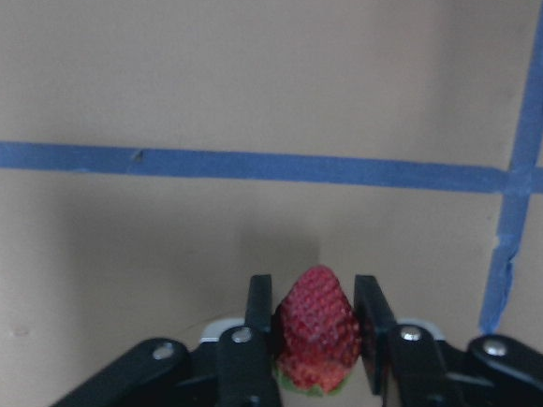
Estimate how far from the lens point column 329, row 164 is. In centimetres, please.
15.6 cm

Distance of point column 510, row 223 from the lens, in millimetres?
160 mm

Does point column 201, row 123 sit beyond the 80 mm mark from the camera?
Yes

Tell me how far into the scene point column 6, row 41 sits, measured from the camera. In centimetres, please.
14.9 cm

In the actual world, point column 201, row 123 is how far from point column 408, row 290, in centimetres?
10.0 cm

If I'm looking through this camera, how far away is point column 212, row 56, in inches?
5.8 in

